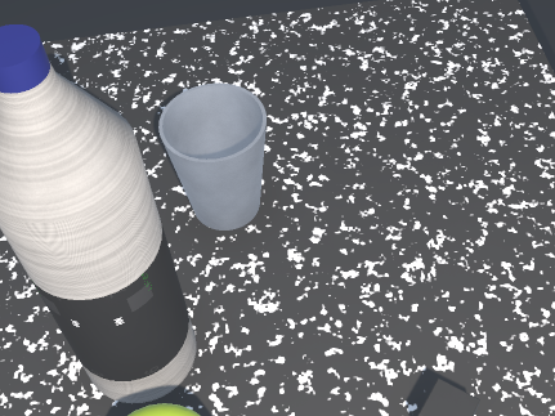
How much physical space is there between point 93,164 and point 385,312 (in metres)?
0.305

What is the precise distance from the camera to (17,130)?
0.362m

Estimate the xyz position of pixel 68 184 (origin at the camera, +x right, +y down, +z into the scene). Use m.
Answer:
(-0.105, -0.012, 0.377)

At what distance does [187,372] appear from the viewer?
0.578m

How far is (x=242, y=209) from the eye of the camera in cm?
63.9

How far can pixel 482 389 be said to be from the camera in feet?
1.839

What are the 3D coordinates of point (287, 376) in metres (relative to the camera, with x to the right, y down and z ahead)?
(0.008, 0.129, 0.575)

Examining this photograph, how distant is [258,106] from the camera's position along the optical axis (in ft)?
1.983

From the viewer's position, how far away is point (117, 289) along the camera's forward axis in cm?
44.5

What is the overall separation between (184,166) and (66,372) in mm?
186

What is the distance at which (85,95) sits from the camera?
0.388 meters

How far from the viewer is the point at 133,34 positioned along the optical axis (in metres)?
0.827

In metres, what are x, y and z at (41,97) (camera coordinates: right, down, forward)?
(-0.112, -0.053, 0.358)

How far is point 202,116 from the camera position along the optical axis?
2.091 feet
